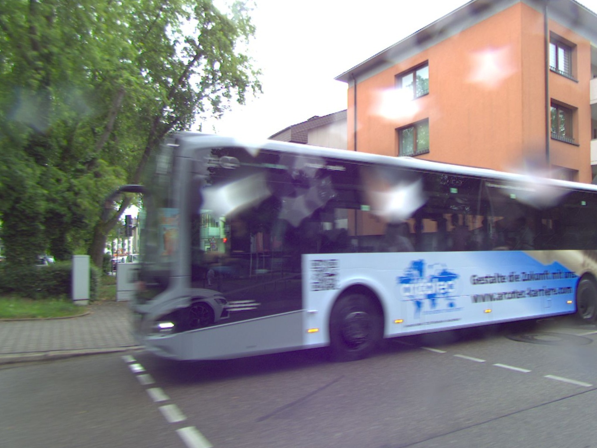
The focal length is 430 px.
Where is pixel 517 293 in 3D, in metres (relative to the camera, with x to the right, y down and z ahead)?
(4.04, 1.22, 7.78)

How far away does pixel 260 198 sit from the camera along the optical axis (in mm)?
7833

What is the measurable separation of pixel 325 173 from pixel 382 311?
2155mm

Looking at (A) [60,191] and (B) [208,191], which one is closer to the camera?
(B) [208,191]

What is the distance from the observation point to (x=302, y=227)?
5949 mm

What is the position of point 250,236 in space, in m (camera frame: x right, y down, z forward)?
(-0.66, 0.16, 6.05)

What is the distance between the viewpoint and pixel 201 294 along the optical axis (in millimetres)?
5088

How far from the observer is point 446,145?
1984 cm

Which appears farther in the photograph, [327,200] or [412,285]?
[327,200]

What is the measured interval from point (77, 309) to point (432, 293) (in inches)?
318

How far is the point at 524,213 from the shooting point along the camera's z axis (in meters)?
11.6

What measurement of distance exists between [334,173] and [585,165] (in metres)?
18.7

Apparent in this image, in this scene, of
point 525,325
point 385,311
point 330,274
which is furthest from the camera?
point 525,325

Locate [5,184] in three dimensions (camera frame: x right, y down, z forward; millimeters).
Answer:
(-7883, -1021, 12088)

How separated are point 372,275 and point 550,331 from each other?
165 inches

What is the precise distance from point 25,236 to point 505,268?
40.2 ft

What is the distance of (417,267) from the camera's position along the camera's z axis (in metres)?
6.69

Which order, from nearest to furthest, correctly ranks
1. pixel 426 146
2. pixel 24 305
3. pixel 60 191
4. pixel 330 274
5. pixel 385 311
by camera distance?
pixel 330 274 < pixel 385 311 < pixel 24 305 < pixel 60 191 < pixel 426 146

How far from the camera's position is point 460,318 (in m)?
7.03

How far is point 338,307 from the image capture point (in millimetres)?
5874

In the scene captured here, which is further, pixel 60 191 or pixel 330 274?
pixel 60 191

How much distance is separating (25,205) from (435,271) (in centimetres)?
1100

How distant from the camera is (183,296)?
5246 millimetres
